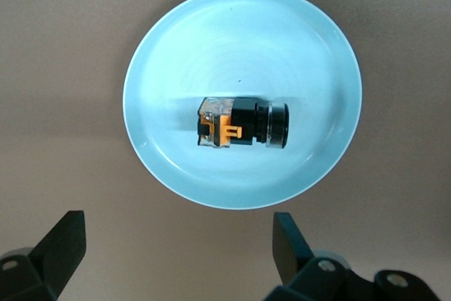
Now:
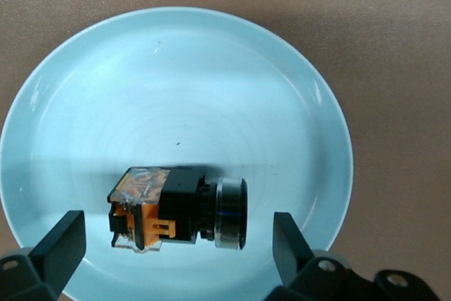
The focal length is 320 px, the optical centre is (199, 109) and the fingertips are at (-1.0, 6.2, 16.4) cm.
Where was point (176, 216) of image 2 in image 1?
[242, 124]
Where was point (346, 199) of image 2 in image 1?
[355, 124]
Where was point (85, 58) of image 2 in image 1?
[180, 21]
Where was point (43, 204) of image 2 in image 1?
[147, 121]
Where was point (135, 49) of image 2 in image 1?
[213, 14]
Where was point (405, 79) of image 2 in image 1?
[405, 37]
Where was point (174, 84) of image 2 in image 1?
[238, 39]
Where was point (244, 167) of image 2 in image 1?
[284, 99]
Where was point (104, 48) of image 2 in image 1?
[193, 13]
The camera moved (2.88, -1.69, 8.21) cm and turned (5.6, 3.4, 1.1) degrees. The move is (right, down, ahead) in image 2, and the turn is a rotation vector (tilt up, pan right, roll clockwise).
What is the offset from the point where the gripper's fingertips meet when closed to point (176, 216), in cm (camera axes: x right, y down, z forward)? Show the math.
Same point in image 1: (242, 124)
Lens distortion: small
With the camera's turn undone = (242, 124) rotated by (-5.6, -3.4, -1.1) degrees = (224, 155)
Parallax in y = 155 - 216 = -61 px
Pixels from centre = 155 - 109 = 46 px
Depth = (focal length * move down - pixels from centre * move ahead) / parallax = (320 * (-1.69) - 46 * 8.21) / (-61) = (-540.8 - 377.66) / (-61) = -918.46 / (-61) = 15.1 cm
Right of the camera = (x - centre x) * depth / focal length = (176 - 199) * 15.1 / 320 = -1.1 cm
Down from the camera = (y - centre y) * depth / focal length = (216 - 109) * 15.1 / 320 = 5.0 cm
Offset = (right, down, depth) - fingertips = (-1.1, 5.0, 15.1) - (-1.0, 6.2, 16.4) = (-0.1, -1.2, -1.3) cm
Between the fingers? maybe
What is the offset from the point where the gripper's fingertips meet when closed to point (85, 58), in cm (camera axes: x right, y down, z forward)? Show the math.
Same point in image 1: (180, 21)
Lens distortion: small
With the camera's turn undone = (180, 21) rotated by (-5.6, -3.4, -1.1) degrees = (160, 54)
Parallax in x = 160 - 85 = 75 px
Pixels from centre = 160 - 199 = -39 px
Depth = (focal length * move right - pixels from centre * move ahead) / parallax = (320 * 2.88 - (-39) * 8.21) / 75 = (921.6 - (-320.19)) / 75 = 1241.79 / 75 = 16.6 cm
Right of the camera = (x - centre x) * depth / focal length = (85 - 199) * 16.6 / 320 = -5.9 cm
Down from the camera = (y - centre y) * depth / focal length = (58 - 109) * 16.6 / 320 = -2.6 cm
Offset = (right, down, depth) - fingertips = (-5.9, -2.6, 16.6) - (-1.0, 6.2, 16.4) = (-4.9, -8.8, 0.2) cm
Between the fingers? no
